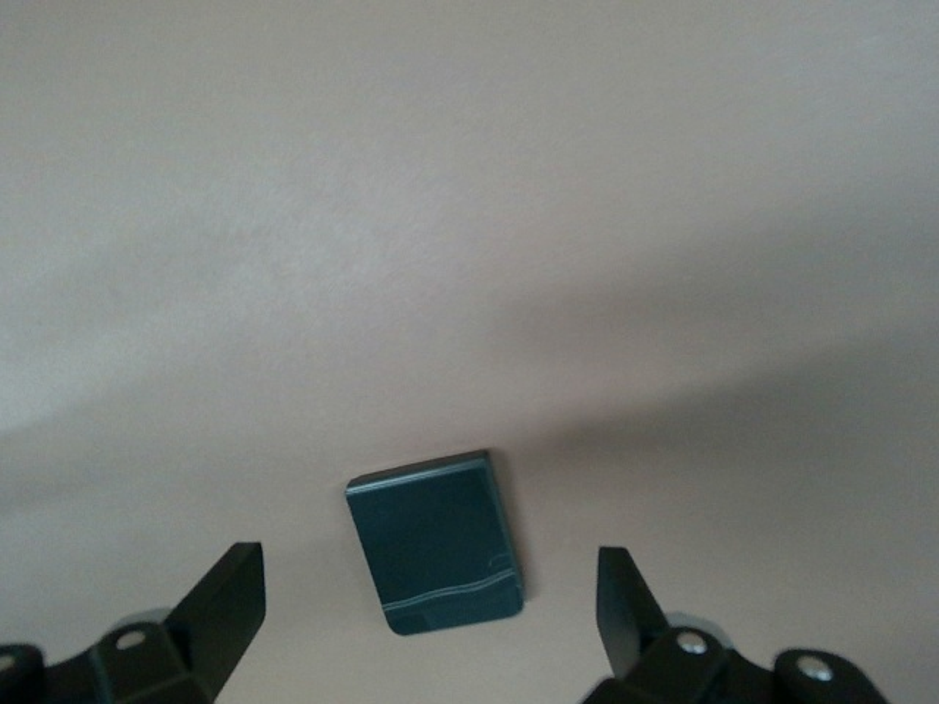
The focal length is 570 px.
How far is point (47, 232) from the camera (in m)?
0.284
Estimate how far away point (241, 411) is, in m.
0.289
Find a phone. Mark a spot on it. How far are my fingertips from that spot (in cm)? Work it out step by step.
Where the fingertips would meet: at (435, 560), depth: about 16.4 cm
Phone: at (436, 541), depth: about 27.3 cm
Forward = object depth - fingertip depth = 27.3 - 16.4 = 10.9 cm
Right of the fingertips: about -0.7 cm
Down from the fingertips: about 3.1 cm
Distance = sqrt(forward^2 + right^2 + down^2) = sqrt(10.9^2 + (-0.7)^2 + 3.1^2) = 11.4 cm
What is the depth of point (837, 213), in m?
0.243
